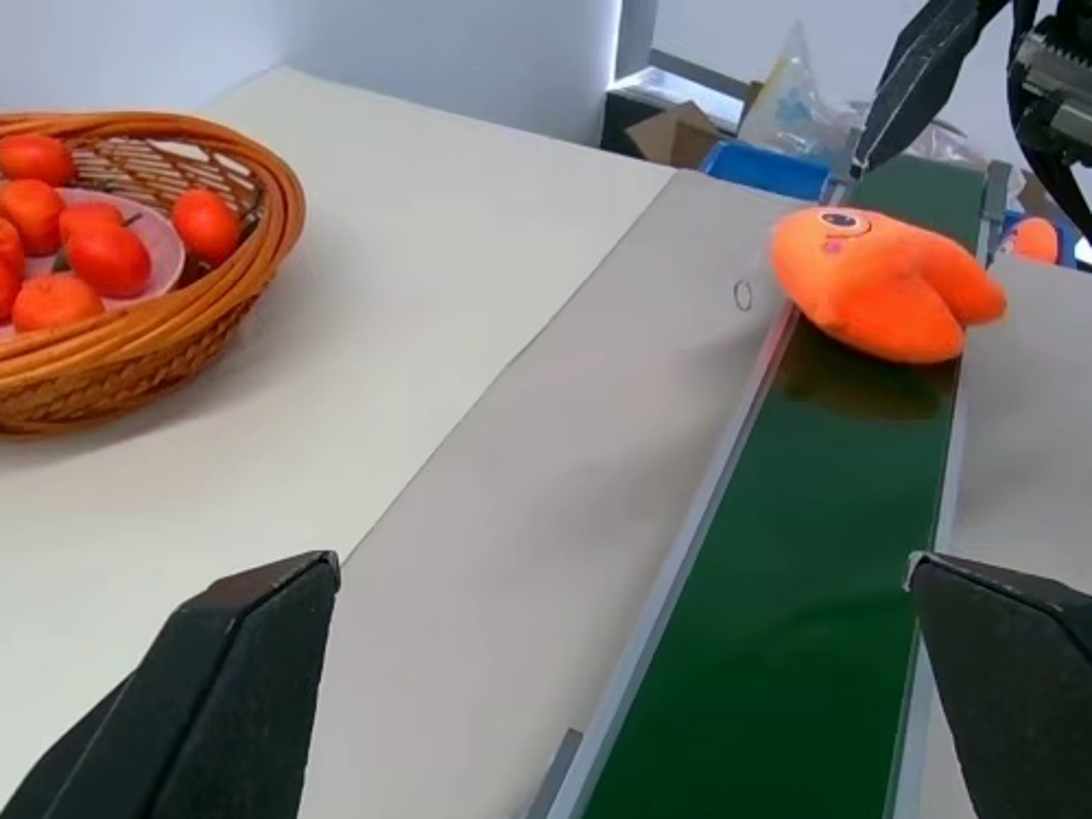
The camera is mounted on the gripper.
- What's the real length of the toy, longest dimension in cm?
= 9.8
- Between the belt and the toy, what's closest to the camera?
= belt
